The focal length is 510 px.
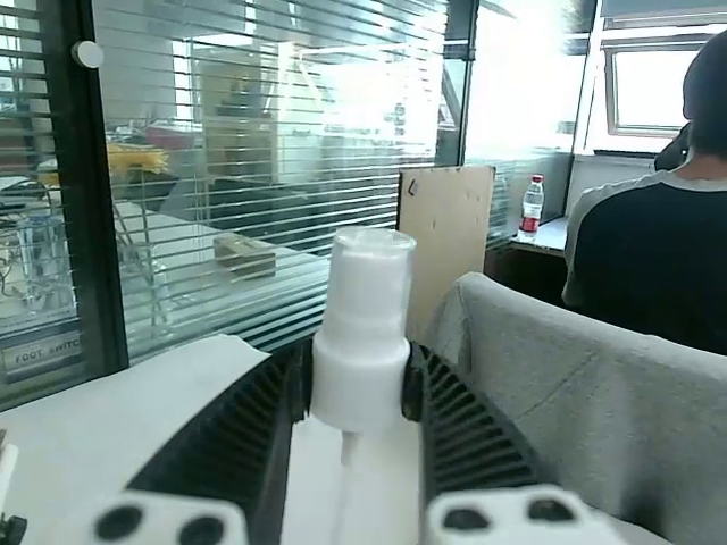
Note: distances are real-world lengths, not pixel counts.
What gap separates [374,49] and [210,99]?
0.427 m

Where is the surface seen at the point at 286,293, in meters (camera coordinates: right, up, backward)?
(-0.173, -0.042, -1.028)

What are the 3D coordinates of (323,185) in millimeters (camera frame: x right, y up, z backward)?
(-102, 181, -1058)

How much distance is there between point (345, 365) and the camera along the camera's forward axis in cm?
12.4

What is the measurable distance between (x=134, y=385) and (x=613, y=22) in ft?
7.557

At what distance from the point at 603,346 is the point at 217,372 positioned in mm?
530

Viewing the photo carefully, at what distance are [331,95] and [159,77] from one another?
0.362m

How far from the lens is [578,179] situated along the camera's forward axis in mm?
2372

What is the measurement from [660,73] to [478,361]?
6.595ft

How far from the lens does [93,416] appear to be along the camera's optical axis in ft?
2.157

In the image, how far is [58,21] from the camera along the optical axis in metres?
0.605

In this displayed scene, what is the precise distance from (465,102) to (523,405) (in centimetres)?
102.3

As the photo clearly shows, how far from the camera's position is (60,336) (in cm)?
70.4

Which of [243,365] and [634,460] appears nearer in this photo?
[634,460]

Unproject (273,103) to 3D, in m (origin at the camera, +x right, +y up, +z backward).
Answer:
(-0.178, 0.302, -0.918)

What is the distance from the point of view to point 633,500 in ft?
1.818

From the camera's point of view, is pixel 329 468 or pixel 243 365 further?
pixel 243 365

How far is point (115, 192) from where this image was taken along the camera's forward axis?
733 mm

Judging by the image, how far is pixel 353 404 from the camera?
0.127 metres

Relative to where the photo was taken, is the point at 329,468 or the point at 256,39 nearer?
the point at 329,468

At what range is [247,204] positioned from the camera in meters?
0.919
